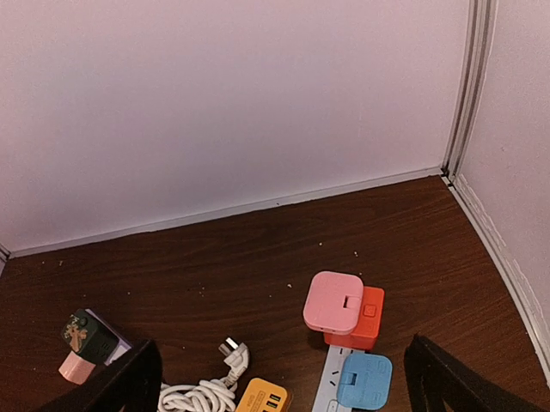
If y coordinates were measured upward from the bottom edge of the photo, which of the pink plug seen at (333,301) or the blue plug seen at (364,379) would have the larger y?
the pink plug
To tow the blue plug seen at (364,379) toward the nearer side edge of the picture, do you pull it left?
no
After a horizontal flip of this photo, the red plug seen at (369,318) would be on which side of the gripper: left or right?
left
